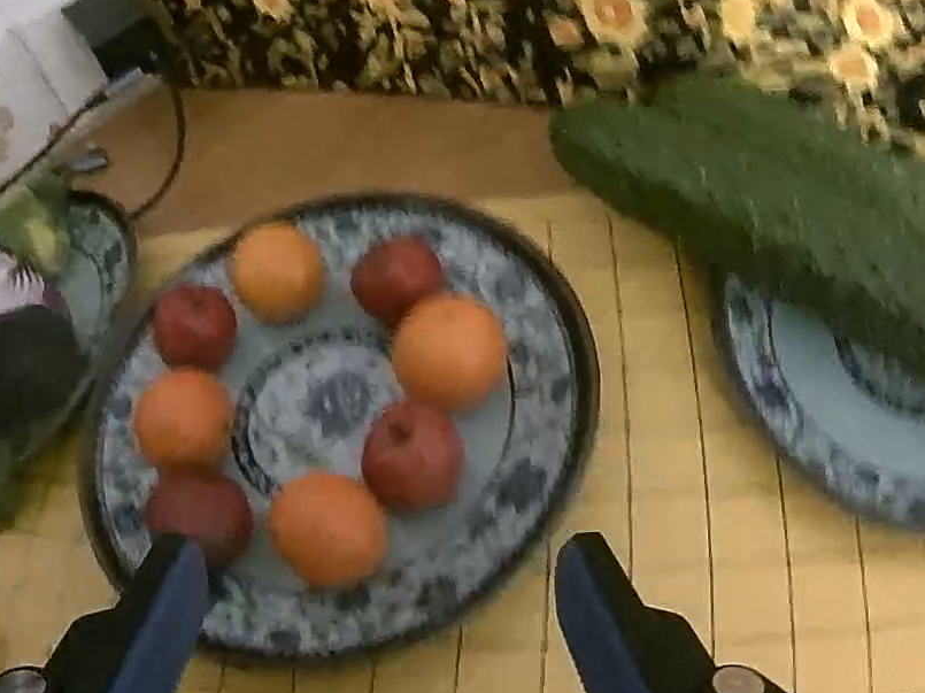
- Gust hitting the cucumber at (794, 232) on its outward-facing side: would it move left or right in the photo?
- Left
- If you walked around to the far side and faced the camera, would the apple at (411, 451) be on your right or left relative to the cucumber?
- Right
